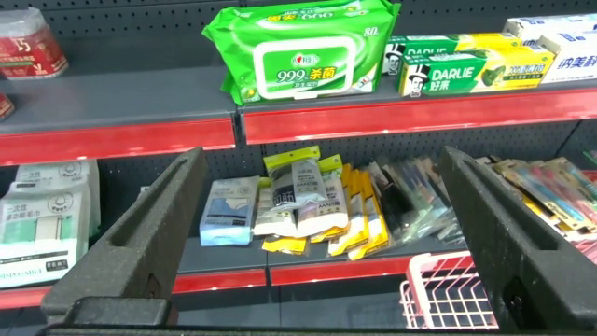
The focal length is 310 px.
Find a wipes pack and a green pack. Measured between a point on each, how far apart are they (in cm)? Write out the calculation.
Wipes pack: pixel (44, 206), depth ~ 64.9 cm
Green pack: pixel (301, 49), depth ~ 32.7 cm
Gap in the image plane ~ 58.4 cm
Depth gap = 64.9 - 32.7 = 32.2 cm
Distance = sqrt(gap in the image plane**2 + depth gap**2) = sqrt(58.4**2 + 32.2**2) = 66.7 cm
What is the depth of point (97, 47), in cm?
54.0
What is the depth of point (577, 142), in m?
0.855
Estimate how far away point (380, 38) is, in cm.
33.4
